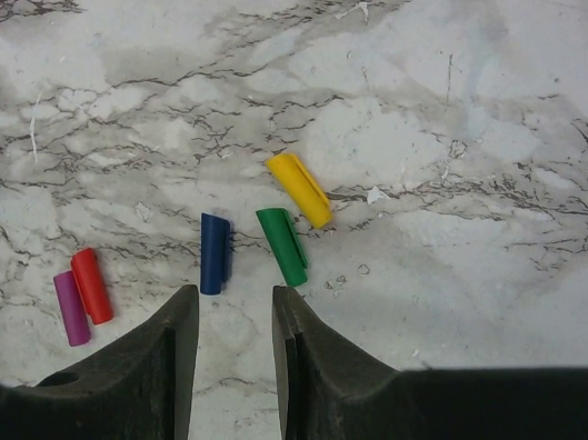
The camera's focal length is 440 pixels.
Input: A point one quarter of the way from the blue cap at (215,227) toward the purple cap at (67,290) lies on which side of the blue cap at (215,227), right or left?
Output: Left.
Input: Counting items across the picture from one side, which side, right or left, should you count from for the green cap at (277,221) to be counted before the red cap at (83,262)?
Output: Right.
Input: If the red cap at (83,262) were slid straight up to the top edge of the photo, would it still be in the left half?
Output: Yes.
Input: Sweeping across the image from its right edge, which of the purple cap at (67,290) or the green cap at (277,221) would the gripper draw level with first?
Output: The green cap.
